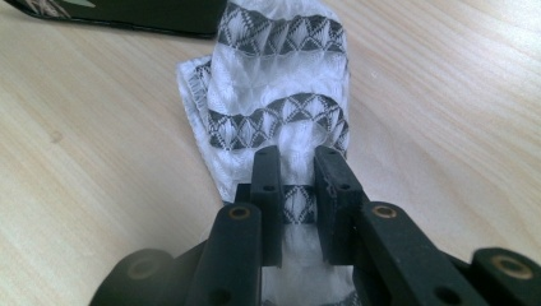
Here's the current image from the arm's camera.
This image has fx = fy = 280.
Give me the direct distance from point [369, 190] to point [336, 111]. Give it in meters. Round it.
My estimate is 0.05 meters.

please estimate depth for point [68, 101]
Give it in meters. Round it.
Close to 0.14 meters.

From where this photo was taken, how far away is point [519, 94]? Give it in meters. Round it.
I'd say 0.15 meters.

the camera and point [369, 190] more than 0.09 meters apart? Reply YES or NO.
YES

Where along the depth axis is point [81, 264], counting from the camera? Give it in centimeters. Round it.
I'd estimate 12 centimeters.

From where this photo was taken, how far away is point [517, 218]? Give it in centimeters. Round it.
Point [517, 218] sits about 13 centimeters away.

